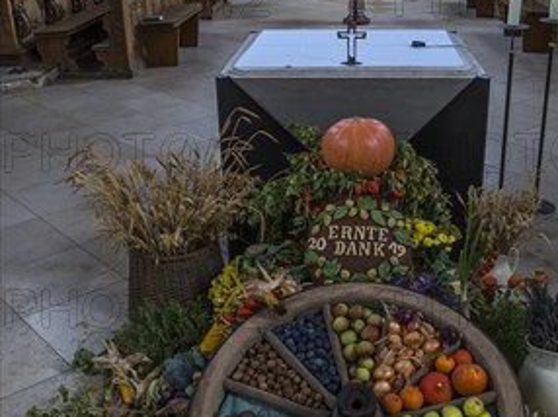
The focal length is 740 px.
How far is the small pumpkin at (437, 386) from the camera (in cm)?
253.3
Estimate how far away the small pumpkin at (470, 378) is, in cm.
253.3
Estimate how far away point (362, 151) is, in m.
3.207
